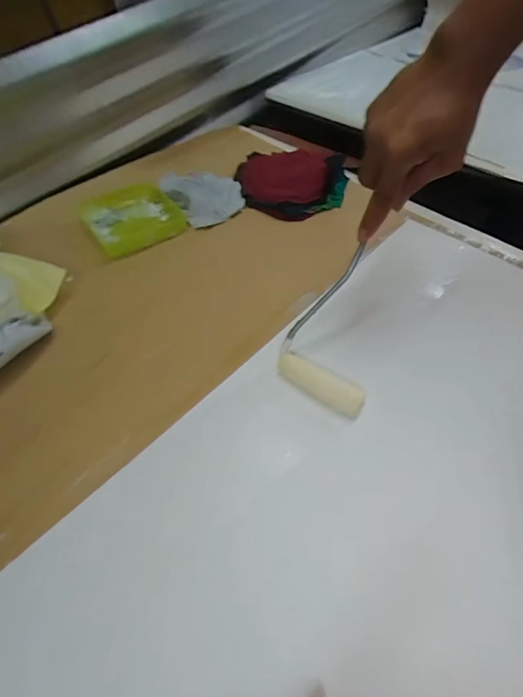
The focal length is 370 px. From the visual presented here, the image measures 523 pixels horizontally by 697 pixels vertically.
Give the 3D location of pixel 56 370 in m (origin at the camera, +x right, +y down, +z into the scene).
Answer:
(-0.229, 0.024, 0.408)

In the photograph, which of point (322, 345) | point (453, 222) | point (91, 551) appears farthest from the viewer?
point (453, 222)

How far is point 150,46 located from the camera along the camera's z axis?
1.962 ft

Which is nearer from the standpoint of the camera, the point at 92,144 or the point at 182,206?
the point at 182,206

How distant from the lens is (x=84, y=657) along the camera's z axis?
278 mm

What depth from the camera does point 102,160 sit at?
2.262 ft

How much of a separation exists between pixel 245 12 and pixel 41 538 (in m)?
0.91

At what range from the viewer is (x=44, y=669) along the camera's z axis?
26.7 centimetres

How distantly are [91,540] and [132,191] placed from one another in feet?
1.69

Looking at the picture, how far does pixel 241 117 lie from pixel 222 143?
0.14 meters

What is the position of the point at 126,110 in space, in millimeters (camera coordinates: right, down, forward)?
(-239, -421, 647)

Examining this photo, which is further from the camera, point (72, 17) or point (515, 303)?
point (72, 17)

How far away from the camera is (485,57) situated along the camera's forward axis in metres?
0.28

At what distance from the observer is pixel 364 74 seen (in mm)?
858

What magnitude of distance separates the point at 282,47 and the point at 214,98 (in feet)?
0.74

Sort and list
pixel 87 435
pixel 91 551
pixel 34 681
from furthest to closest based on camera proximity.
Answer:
pixel 87 435
pixel 91 551
pixel 34 681

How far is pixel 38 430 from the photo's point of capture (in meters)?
0.36

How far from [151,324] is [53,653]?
0.32 meters

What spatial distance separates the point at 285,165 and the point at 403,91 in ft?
1.24

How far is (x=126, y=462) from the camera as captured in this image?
1.169ft

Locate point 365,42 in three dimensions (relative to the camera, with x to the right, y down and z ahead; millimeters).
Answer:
(290, -852, 1020)

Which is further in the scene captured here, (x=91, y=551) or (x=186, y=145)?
(x=186, y=145)

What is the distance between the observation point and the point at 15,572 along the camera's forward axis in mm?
296
